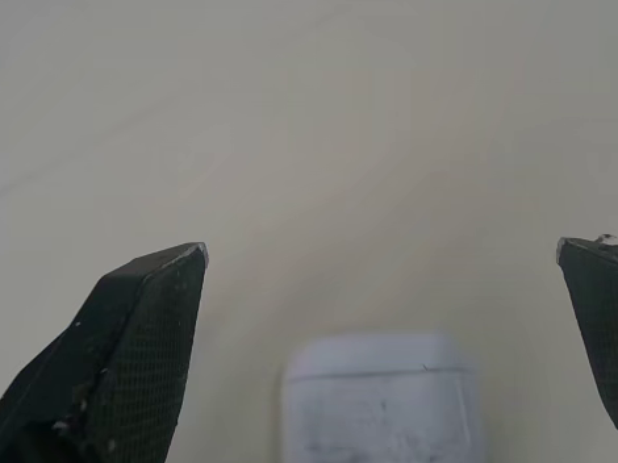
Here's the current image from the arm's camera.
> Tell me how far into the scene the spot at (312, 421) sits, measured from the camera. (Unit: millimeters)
137 mm
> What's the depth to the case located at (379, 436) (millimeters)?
135 mm
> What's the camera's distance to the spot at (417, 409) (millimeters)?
136 mm
